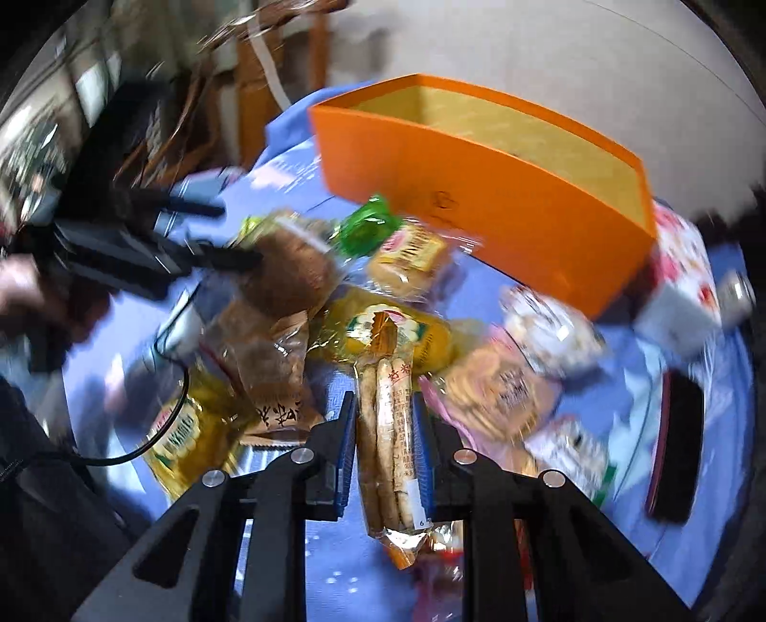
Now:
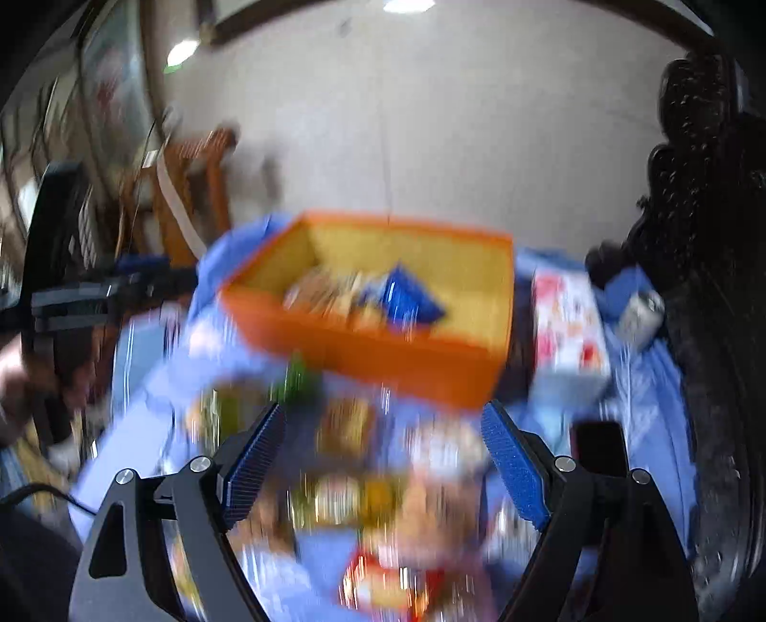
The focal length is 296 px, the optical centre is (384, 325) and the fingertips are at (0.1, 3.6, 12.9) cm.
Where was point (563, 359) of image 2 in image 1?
[684, 287]
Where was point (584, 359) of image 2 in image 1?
[702, 296]
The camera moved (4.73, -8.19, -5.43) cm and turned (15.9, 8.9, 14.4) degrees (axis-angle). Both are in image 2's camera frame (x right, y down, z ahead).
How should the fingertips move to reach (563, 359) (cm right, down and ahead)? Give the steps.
Same point in image 1: (684, 287)
Lens distortion: too large to triangulate
Estimated depth ≈ 26.2 cm
Right of the camera ≈ 18.4 cm
Down from the camera ≈ 3.5 cm
Offset = (right, down, depth) - fingertips = (18.4, 3.5, 26.2) - (0.1, 3.6, 12.9) = (18.3, -0.1, 13.3) cm
Between the fingers? no
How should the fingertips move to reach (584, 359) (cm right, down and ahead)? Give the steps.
Same point in image 1: (702, 296)
Lens distortion: too large to triangulate
Estimated depth ≈ 25.5 cm
Right of the camera ≈ 20.8 cm
Down from the camera ≈ 3.6 cm
Offset = (right, down, depth) - fingertips = (20.8, 3.6, 25.5) - (0.1, 3.6, 12.9) = (20.7, 0.0, 12.6) cm
Between the fingers? no
